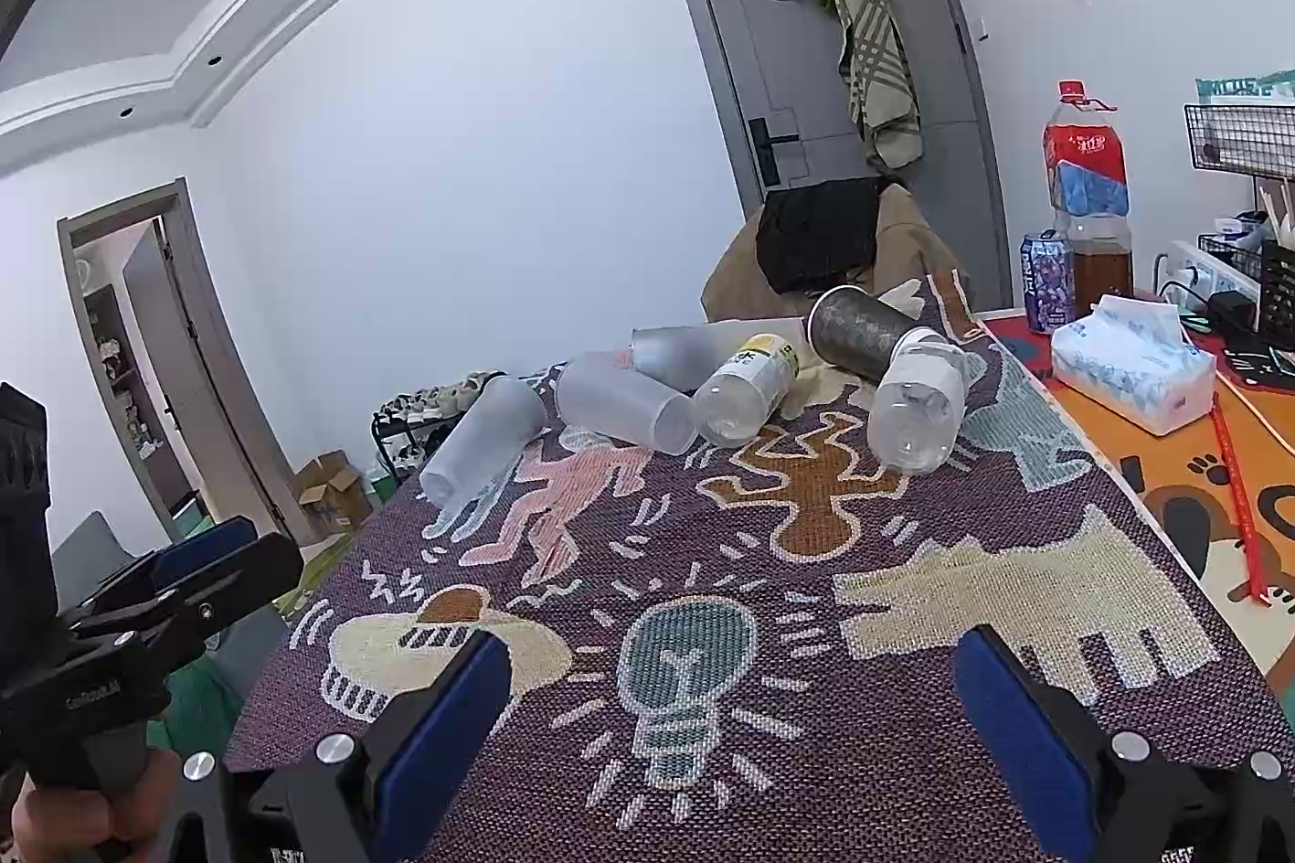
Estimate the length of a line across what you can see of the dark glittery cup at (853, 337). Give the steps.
True size ~ 8.1 cm
Edge pixels: (836, 367), (877, 297)
Size in pixels = sqrt((877 - 836)**2 + (367 - 297)**2) = 81 px
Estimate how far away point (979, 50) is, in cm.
133.1
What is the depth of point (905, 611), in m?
0.283
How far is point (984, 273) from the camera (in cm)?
178.0
